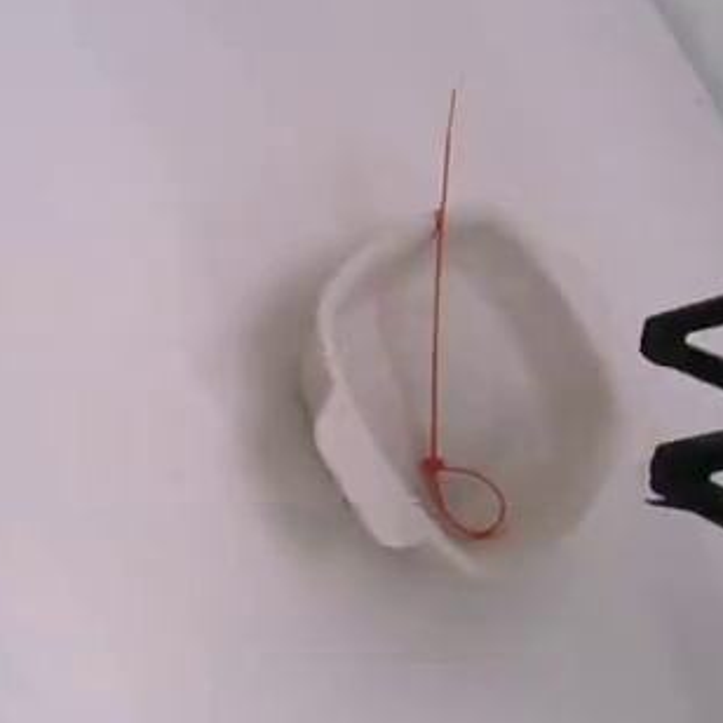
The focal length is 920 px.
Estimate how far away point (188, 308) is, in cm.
36.2
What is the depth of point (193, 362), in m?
0.354
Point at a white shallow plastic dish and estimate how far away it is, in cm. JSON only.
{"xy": [529, 393], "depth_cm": 47.4}
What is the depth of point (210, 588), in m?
0.323
